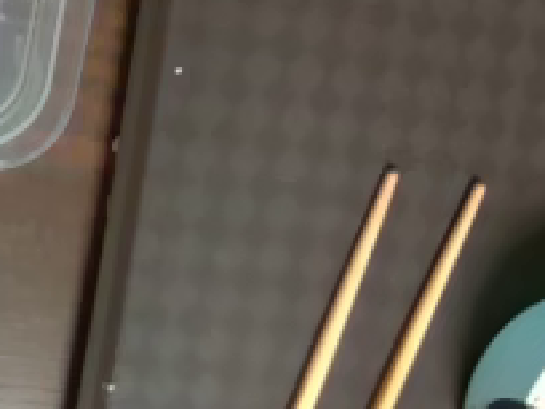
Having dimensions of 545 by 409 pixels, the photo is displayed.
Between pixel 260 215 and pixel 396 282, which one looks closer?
pixel 260 215

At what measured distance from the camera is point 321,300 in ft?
1.154

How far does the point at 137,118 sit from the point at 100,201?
3.3 centimetres

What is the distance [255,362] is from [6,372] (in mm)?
95

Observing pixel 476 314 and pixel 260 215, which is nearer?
pixel 260 215

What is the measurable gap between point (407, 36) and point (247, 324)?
125 millimetres

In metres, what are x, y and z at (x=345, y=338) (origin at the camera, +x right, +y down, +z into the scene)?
(0.026, 0.051, 0.358)

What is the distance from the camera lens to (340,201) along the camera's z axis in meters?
0.348

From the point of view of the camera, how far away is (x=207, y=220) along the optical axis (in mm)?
328

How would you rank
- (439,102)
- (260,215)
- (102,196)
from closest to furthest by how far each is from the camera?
1. (102,196)
2. (260,215)
3. (439,102)

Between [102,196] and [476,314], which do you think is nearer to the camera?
[102,196]

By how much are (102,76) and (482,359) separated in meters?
0.192

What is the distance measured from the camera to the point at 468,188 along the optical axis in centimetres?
36.9

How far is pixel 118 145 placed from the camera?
1.020 feet

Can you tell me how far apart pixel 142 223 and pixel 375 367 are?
0.112 metres

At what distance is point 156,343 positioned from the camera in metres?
0.328

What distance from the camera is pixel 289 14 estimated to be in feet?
1.078

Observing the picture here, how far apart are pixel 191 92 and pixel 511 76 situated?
130 mm

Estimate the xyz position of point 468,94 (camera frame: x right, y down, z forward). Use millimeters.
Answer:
(72, -43, 363)

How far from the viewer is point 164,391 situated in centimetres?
33.2

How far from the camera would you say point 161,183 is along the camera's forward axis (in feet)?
1.047

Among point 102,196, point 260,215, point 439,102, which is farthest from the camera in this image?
point 439,102

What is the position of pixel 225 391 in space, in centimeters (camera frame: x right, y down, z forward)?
(-1.9, 7.1, 34.2)
